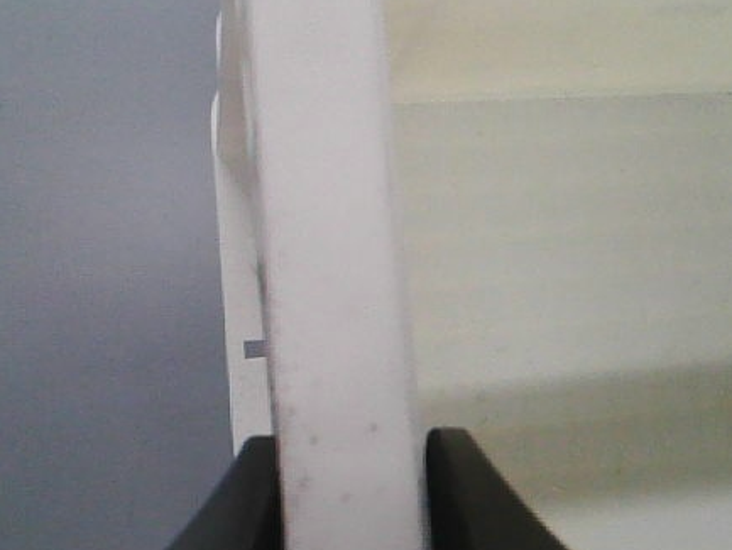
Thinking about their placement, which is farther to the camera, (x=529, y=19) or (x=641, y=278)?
(x=641, y=278)

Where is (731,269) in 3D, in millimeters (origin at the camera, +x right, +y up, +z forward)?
(149, 2, 344)

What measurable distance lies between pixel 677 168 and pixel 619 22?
0.084 m

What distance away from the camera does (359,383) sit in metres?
0.092

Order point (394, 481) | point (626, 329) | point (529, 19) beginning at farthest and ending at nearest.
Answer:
point (626, 329)
point (529, 19)
point (394, 481)

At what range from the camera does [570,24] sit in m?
0.283

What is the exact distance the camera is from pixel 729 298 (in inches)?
13.45

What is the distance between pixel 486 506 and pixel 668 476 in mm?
255

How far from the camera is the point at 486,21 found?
0.266 meters

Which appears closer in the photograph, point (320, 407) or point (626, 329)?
point (320, 407)

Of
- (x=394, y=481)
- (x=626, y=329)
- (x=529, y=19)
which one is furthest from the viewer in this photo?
(x=626, y=329)

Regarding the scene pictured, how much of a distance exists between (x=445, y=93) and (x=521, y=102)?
0.033m

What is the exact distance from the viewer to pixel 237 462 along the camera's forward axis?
0.348 ft

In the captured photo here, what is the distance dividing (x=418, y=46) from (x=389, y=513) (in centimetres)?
21.5

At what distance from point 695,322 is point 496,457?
0.101 meters

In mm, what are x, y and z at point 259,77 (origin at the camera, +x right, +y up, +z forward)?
(-12, 23, 97)

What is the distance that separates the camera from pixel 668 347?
0.333m

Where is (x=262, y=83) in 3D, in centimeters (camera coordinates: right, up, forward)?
(-1.2, 2.2, 9.7)

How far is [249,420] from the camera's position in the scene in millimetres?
382

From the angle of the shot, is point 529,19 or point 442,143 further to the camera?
point 442,143

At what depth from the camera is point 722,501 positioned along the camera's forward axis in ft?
1.068

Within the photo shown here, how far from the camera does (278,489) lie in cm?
10.0

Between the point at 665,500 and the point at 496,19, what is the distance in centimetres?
19.0
